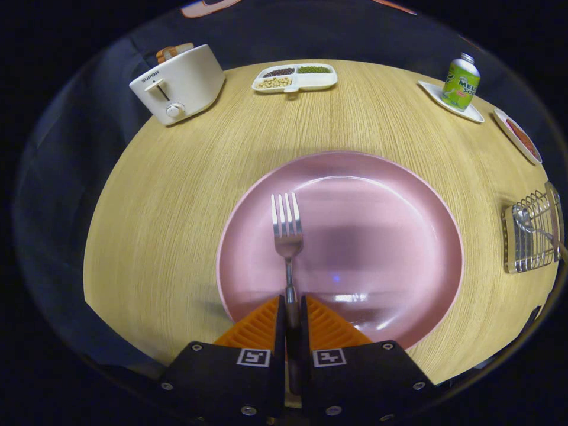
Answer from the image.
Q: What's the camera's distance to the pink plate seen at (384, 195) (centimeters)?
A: 16.1 cm.
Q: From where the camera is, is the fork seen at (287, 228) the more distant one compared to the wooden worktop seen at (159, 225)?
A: No.
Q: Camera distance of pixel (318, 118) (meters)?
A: 0.231 m.
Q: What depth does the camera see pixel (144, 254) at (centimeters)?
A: 19.4 cm.
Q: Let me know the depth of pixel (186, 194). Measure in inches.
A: 8.4 in.
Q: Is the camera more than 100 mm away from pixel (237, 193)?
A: Yes.
